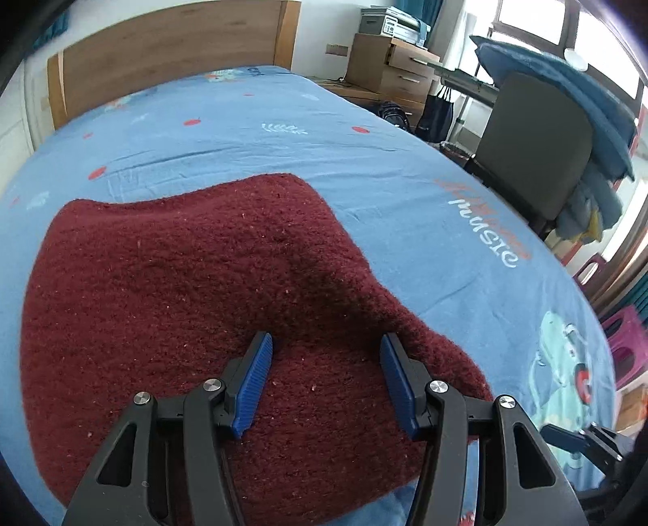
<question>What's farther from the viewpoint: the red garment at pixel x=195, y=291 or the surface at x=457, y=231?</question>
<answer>The surface at x=457, y=231.</answer>
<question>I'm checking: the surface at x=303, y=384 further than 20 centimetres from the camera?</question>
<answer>No.</answer>
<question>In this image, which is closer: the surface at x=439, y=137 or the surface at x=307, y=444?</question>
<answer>The surface at x=307, y=444.</answer>
